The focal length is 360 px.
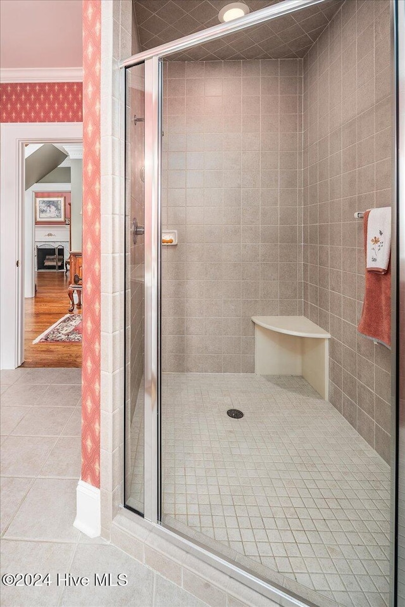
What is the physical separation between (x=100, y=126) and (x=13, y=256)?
2387mm

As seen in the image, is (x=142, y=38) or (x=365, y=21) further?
(x=142, y=38)

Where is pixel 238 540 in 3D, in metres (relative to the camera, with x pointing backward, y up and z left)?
(-1.20, -0.80, -0.12)

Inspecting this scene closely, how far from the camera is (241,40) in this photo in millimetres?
1835

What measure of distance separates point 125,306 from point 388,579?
3.74 ft

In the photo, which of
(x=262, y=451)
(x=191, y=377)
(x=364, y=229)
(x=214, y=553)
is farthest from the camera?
(x=191, y=377)

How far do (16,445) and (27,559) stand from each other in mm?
838

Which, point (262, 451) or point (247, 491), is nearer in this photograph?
point (247, 491)

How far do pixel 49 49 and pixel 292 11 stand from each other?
2522 mm

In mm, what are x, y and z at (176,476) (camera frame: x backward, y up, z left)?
(-1509, -732, 108)

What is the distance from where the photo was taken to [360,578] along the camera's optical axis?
108 cm

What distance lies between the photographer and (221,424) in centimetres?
195

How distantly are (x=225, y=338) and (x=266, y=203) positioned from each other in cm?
89

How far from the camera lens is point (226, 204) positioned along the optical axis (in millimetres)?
2334

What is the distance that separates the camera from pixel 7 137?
3.16m

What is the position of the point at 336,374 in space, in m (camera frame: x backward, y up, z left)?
(-1.70, -0.34, -0.64)

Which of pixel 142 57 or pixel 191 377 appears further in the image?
pixel 191 377

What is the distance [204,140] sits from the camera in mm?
2342

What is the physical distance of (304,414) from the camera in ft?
6.38

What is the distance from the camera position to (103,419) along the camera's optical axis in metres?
1.27

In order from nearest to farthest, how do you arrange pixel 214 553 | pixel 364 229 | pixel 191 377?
pixel 214 553
pixel 364 229
pixel 191 377

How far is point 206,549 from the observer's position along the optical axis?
3.78ft

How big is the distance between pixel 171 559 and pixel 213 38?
5.40 feet
